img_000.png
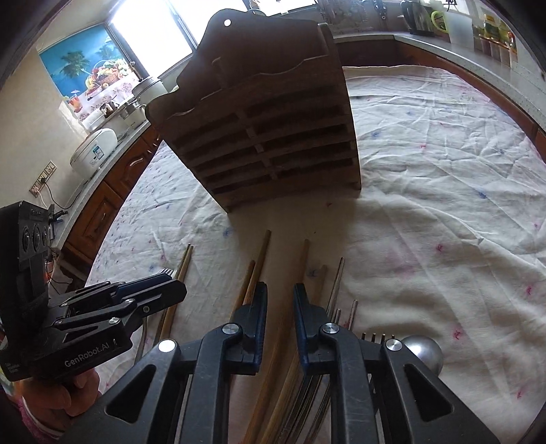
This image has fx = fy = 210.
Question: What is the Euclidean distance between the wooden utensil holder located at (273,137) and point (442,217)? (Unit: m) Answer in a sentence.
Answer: A string stretched from the wooden utensil holder located at (273,137) to point (442,217) would measure 0.143 m.

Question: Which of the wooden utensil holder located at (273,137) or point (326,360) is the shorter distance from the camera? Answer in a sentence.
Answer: Comparing the wooden utensil holder located at (273,137) and point (326,360), the smaller distance from the camera belongs to point (326,360).

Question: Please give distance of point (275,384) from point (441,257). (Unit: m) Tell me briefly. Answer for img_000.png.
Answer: As the crow flies, point (275,384) to point (441,257) is 0.139 m.

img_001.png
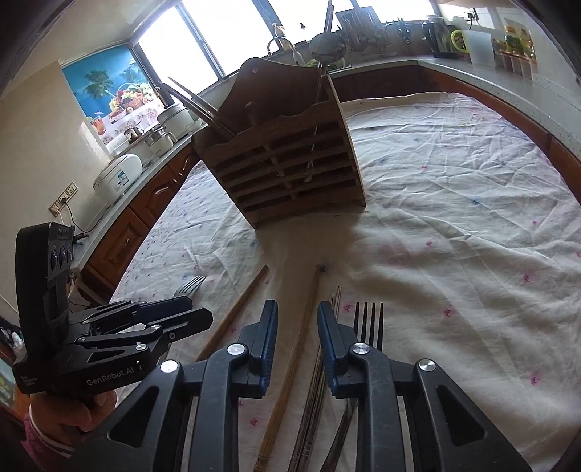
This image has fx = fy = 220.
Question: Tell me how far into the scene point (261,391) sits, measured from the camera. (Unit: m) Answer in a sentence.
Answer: From the viewpoint of this photo, point (261,391) is 0.069 m away.

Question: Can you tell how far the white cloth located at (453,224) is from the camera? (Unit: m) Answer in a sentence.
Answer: The white cloth located at (453,224) lies at roughly 0.161 m from the camera.

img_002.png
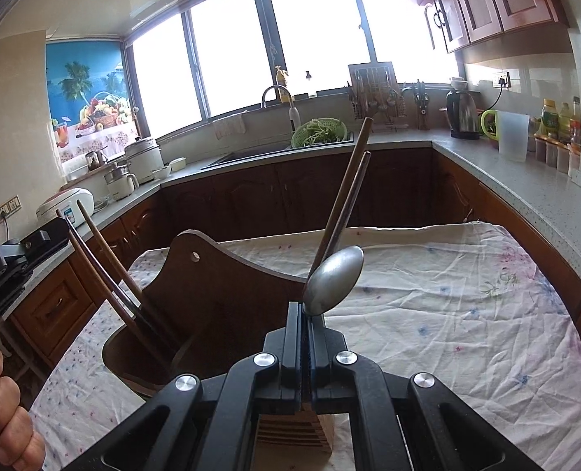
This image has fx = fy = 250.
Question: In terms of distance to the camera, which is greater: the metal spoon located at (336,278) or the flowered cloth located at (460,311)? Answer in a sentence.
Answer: Depth comparison of the metal spoon located at (336,278) and the flowered cloth located at (460,311): the farther is the flowered cloth.

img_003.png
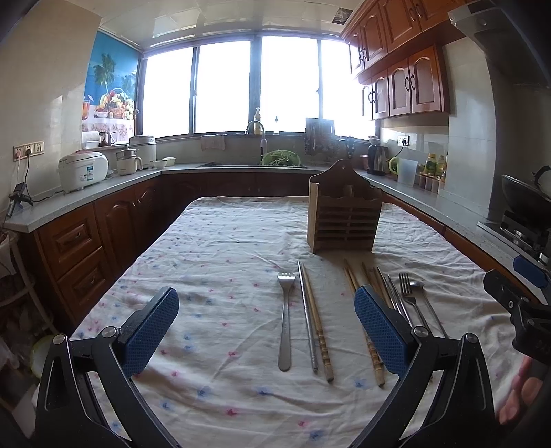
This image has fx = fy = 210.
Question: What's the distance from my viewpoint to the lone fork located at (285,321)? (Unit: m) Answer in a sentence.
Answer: In this image, the depth of the lone fork located at (285,321) is roughly 0.249 m.

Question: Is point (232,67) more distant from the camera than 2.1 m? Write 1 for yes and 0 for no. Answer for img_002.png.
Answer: 0

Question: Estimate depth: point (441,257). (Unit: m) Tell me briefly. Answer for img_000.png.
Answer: Measured from the camera, point (441,257) is 0.111 m away.

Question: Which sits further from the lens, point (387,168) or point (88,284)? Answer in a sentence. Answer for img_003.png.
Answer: Of point (88,284) and point (387,168), the camera is farther from point (387,168).

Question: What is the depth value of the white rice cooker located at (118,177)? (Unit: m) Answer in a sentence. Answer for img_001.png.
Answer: The white rice cooker located at (118,177) has a depth from the camera of 0.956 m.

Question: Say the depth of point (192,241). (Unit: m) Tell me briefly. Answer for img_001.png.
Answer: Looking through the camera, point (192,241) is about 0.321 m away.

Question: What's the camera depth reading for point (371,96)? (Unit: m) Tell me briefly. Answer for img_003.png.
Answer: The scene depth at point (371,96) is 1.431 m.

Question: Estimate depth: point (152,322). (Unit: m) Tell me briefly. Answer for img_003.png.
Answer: Point (152,322) appears at a camera distance of 0.076 m.

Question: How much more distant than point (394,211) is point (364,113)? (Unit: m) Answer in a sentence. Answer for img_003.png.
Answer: From the viewpoint, point (364,113) is farther than point (394,211) by approximately 0.972 m.

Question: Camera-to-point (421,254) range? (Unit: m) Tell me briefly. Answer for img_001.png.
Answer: Along the camera's viewing axis, point (421,254) is 0.160 m out.

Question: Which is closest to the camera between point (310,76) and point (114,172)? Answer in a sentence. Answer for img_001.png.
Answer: Looking at point (310,76) and point (114,172), the camera sits closer to point (310,76).

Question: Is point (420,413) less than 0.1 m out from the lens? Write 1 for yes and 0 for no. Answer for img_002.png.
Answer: 1

